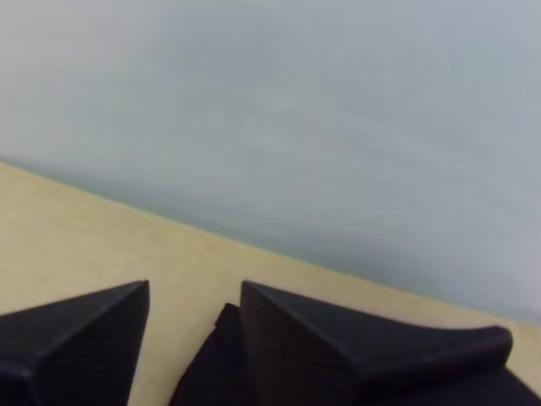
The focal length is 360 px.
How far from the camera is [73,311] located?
62 mm

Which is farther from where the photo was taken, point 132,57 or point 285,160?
point 285,160

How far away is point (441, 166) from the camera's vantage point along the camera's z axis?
226 millimetres

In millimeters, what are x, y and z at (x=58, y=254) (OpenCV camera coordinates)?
(-130, 33, 193)

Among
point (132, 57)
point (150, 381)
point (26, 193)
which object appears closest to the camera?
point (150, 381)

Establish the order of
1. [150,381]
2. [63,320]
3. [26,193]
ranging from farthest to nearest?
1. [26,193]
2. [150,381]
3. [63,320]

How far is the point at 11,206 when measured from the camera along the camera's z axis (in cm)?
20.2

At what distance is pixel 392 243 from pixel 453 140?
96mm

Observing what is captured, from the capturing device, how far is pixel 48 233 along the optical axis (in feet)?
0.656

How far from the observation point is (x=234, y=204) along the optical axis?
0.833 ft

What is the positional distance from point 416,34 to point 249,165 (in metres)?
0.133

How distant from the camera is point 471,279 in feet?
0.985

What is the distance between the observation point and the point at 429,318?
0.836ft

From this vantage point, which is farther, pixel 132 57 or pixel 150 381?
pixel 132 57

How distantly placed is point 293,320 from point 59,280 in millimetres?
171

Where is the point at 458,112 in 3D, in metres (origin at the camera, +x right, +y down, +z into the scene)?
(0.121, -0.054, 0.200)

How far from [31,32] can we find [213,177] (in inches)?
6.19

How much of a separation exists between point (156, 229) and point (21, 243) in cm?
9.3

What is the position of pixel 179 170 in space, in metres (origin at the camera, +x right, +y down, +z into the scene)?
(-0.062, -0.022, 0.238)

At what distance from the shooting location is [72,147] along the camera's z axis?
0.227 metres

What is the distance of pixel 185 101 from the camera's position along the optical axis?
0.205 m

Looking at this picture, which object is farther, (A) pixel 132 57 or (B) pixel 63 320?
(A) pixel 132 57

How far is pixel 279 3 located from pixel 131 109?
11.2 centimetres
